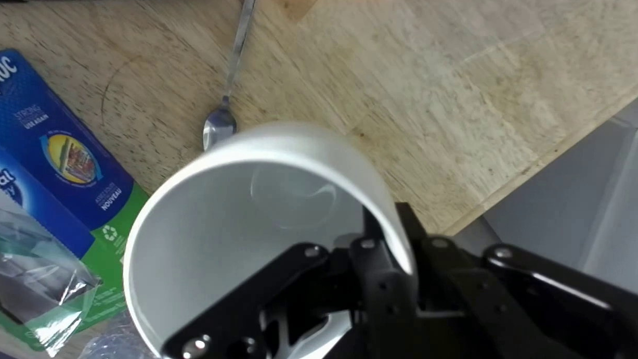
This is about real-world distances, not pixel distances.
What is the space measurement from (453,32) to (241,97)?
6.53 inches

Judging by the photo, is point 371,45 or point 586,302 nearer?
point 586,302

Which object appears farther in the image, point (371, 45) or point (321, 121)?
point (321, 121)

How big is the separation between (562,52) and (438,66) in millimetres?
93

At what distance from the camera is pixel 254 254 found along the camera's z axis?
21.2 cm

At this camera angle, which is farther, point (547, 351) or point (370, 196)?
point (370, 196)

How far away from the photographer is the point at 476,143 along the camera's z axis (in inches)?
12.67

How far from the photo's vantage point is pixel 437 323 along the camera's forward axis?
0.093 metres

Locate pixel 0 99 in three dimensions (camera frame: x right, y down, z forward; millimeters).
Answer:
(-204, -51, 244)

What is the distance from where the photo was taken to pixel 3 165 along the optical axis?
23.4 centimetres

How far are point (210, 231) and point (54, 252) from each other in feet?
0.491

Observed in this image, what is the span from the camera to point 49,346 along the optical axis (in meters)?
0.278

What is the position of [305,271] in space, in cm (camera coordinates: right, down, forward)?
(-0.4, 2.7, 11.1)

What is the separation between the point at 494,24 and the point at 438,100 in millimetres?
64

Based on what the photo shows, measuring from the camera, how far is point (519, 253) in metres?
0.119

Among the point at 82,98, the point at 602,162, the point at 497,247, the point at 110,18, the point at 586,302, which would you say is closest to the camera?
the point at 586,302

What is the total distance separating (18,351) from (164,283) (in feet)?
1.311

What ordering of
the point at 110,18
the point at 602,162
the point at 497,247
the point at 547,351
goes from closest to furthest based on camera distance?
the point at 547,351
the point at 497,247
the point at 110,18
the point at 602,162

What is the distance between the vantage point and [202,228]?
0.598 feet

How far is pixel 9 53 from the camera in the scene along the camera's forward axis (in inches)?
10.53

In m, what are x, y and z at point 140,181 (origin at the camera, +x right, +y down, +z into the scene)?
(-0.155, 0.002, 0.330)

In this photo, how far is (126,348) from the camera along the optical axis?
35.7 cm

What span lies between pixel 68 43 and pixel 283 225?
208mm
